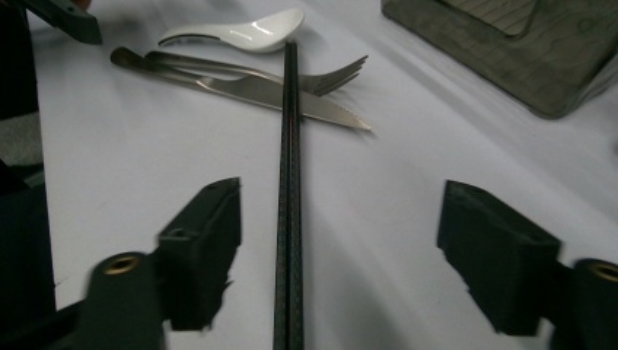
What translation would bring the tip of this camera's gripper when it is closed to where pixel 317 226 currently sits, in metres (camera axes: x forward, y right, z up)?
(0.045, -0.005, -0.019)

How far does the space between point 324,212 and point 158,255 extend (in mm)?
103

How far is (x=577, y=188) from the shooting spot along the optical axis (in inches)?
5.73

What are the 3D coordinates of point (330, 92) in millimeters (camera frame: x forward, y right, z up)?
(203, 14, 53)

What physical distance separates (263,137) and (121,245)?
98 mm

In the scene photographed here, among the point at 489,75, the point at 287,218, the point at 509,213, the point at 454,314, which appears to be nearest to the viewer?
the point at 509,213

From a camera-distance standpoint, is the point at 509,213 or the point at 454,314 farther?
the point at 454,314

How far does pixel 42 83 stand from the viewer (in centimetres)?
26.8

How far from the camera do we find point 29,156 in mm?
1186

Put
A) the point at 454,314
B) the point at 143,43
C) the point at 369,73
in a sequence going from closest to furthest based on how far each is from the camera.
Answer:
the point at 454,314 < the point at 369,73 < the point at 143,43

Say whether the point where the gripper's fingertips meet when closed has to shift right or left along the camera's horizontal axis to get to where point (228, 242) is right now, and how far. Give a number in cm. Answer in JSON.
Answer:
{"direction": "left", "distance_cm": 3.0}

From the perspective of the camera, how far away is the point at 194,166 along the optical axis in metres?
0.19

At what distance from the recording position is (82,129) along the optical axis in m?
0.23

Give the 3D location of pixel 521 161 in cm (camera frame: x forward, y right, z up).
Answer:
(15.8, 10.6, 0.7)

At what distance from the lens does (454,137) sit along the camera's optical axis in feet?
0.56

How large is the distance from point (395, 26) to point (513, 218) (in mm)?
200

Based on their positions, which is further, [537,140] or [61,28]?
[61,28]

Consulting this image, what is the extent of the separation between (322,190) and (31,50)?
34.5 centimetres

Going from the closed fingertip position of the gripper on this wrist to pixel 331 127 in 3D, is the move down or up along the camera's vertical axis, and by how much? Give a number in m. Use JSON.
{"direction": "up", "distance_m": 0.035}

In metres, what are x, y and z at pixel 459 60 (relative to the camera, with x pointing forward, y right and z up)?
(0.199, 0.095, 0.072)

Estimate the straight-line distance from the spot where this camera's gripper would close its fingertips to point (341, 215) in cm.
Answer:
4.9

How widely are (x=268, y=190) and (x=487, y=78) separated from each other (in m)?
0.14

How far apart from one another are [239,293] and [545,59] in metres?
0.18

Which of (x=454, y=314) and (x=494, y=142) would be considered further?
(x=494, y=142)

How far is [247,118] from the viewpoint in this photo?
0.21 meters

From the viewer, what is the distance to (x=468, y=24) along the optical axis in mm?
178

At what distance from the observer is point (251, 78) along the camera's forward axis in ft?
0.72
